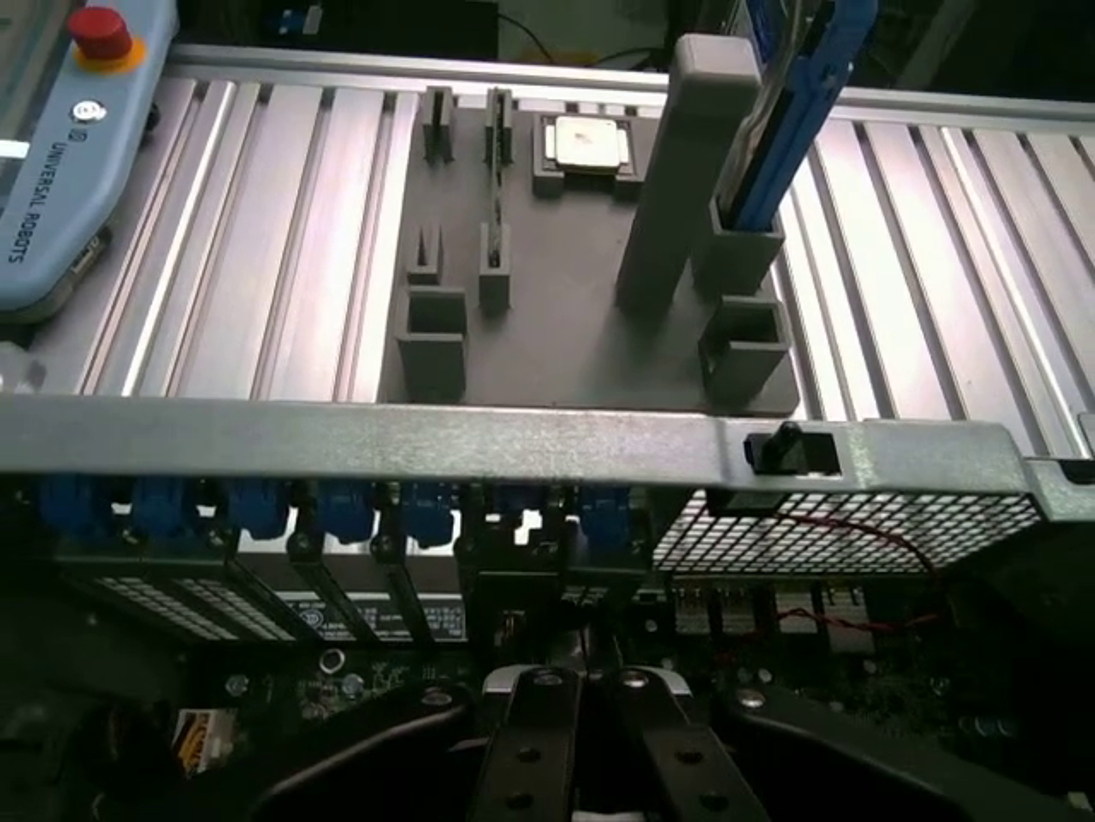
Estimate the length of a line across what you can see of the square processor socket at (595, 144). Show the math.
True size: about 4.9 cm
Endpoints: (546, 144), (627, 144)
Size in the image = 627 - 546 = 81 px
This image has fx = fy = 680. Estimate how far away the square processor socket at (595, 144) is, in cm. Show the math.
Depth = focal length * true size / size in the image = 680 * 4.9 / 81 = 41.1 cm
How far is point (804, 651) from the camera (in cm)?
26.2
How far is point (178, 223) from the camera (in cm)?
37.5
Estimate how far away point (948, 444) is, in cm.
14.2
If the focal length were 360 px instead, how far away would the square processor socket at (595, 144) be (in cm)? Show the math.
Depth = focal length * true size / size in the image = 360 * 4.9 / 81 = 21.8 cm
